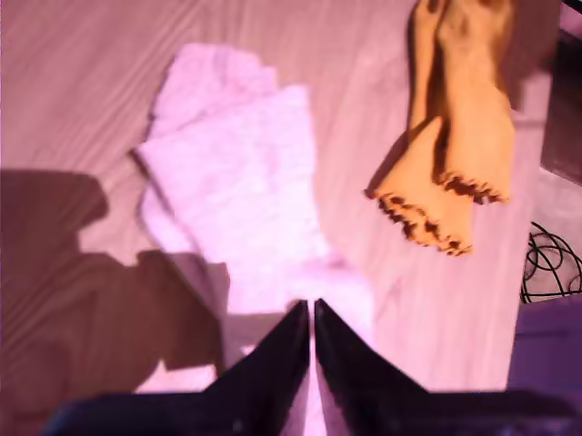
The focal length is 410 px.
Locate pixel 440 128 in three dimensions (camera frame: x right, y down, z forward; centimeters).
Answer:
(9.9, -6.5, 28.5)

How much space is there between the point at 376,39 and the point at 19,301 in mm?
296

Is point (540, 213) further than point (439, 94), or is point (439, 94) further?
point (540, 213)

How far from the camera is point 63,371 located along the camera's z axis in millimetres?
213

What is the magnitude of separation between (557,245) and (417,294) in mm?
1386

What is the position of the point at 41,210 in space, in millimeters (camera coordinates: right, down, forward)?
(-141, -7, 227)

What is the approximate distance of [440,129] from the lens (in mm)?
285

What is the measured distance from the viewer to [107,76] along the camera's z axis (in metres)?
0.26

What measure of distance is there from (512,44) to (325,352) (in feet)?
1.23

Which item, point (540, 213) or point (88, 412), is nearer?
point (88, 412)

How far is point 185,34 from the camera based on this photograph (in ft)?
0.91

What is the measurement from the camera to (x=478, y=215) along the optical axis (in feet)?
1.02

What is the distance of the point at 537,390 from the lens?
0.60 meters

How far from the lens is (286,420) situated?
0.09m

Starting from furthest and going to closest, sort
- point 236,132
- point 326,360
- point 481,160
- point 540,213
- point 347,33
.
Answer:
point 540,213 > point 347,33 > point 481,160 > point 236,132 > point 326,360

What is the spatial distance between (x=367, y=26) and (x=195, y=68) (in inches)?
5.93

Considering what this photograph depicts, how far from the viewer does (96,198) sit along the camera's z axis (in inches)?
9.33

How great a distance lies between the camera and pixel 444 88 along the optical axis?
29.3 centimetres

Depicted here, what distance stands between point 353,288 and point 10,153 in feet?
0.68

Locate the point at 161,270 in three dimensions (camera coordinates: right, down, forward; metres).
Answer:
(-0.078, 0.027, 0.238)

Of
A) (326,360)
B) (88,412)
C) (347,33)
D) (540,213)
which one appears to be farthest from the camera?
(540,213)

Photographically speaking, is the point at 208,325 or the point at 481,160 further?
the point at 481,160

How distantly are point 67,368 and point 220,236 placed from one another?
103mm
